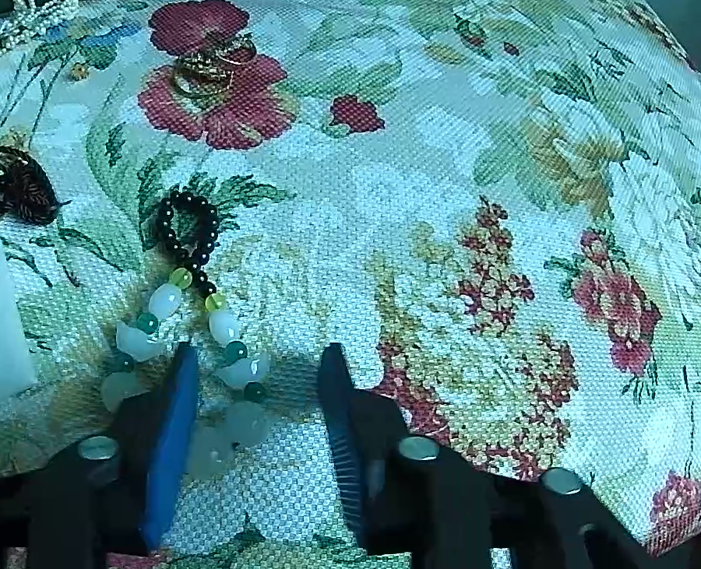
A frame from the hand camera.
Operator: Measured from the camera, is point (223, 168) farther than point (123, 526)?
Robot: Yes
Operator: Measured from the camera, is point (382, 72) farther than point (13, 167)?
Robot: Yes
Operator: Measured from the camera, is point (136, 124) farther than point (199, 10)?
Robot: No
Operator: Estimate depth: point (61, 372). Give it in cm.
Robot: 11.6 cm
